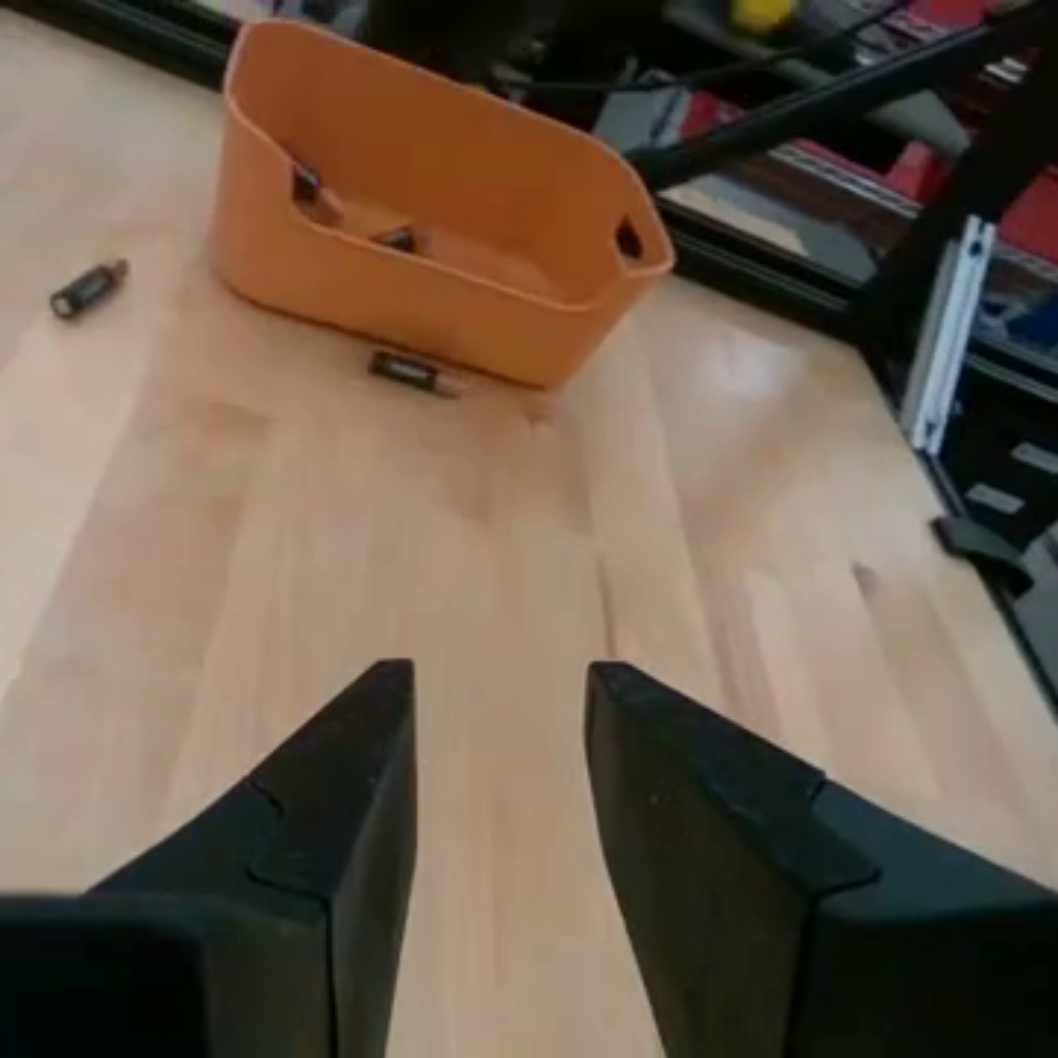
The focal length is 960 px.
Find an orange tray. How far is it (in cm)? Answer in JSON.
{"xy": [430, 218], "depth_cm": 52.4}
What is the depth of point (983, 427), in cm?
67.5
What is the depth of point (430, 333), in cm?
43.5
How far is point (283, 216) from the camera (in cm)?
39.0
